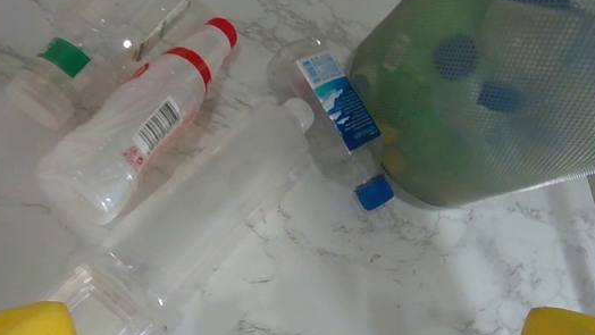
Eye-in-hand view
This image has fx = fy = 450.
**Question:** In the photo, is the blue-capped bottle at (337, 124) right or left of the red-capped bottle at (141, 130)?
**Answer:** right

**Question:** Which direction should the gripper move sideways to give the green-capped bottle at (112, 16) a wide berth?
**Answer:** right

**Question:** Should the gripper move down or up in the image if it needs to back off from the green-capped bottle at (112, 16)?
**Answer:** down

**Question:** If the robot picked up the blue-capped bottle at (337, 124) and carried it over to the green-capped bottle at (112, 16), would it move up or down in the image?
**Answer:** up

